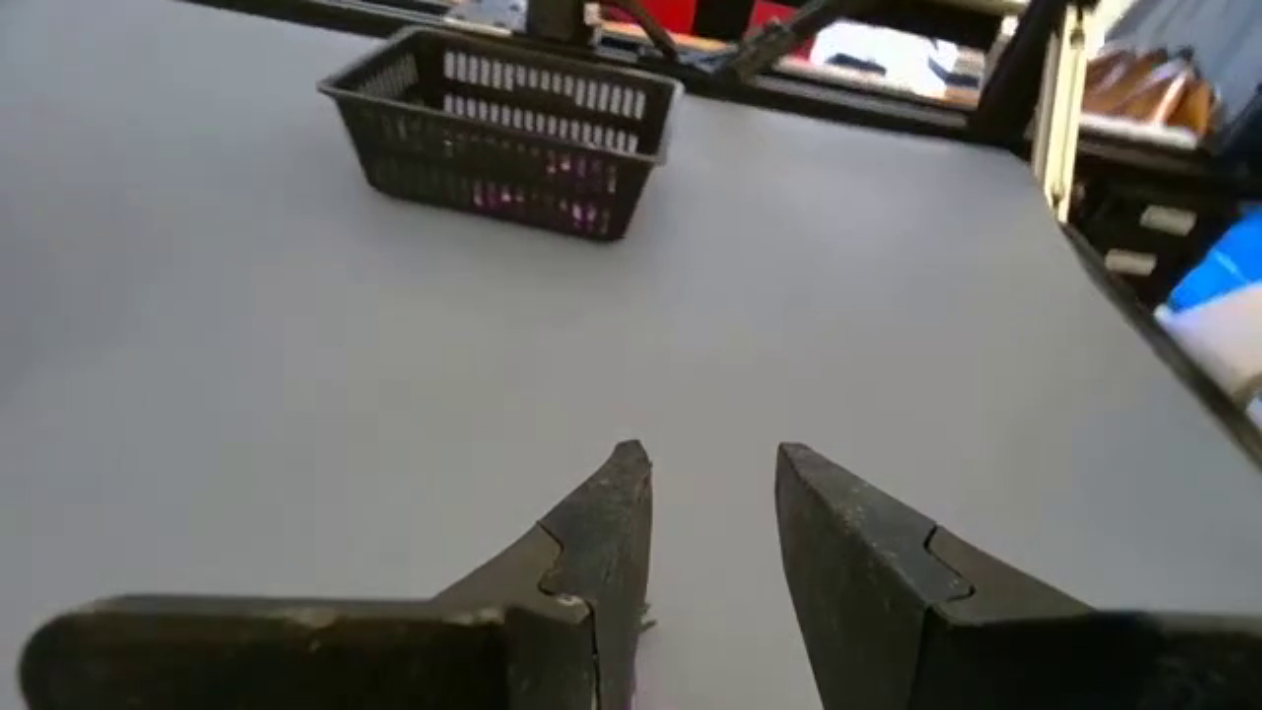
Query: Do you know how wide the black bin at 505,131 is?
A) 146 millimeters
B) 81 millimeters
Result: A)
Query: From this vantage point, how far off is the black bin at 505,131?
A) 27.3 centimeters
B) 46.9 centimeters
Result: A)
